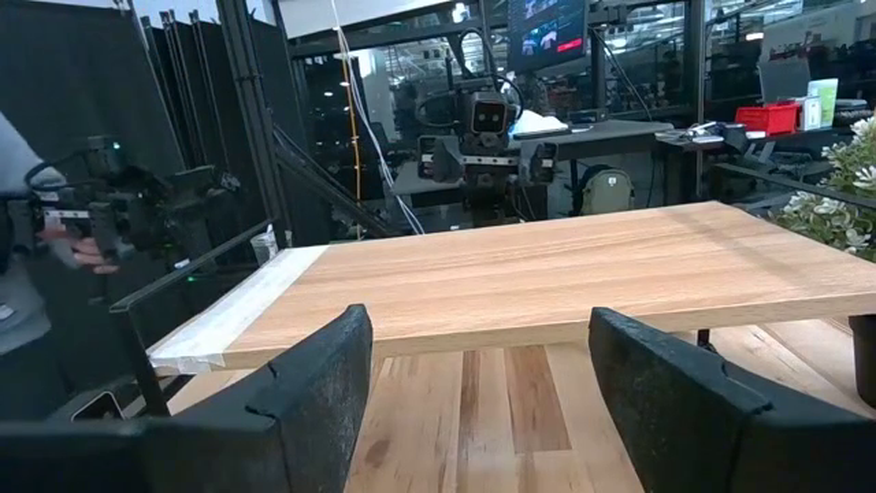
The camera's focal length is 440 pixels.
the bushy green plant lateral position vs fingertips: Right 0.240 metres
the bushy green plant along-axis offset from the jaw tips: 0.178 metres
